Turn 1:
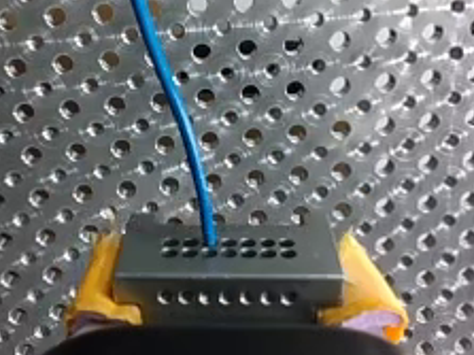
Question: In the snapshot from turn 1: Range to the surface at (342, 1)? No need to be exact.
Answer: 273 millimeters

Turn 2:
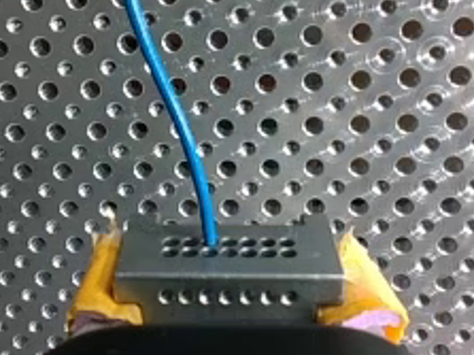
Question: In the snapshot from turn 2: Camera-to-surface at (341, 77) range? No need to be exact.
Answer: 275 millimeters

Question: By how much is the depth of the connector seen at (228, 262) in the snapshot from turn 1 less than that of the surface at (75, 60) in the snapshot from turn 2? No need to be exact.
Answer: 168 millimeters

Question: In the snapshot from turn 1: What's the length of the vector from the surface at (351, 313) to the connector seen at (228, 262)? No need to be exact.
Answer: 23 millimeters

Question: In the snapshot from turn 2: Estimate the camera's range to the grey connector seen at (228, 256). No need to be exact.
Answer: 122 millimeters

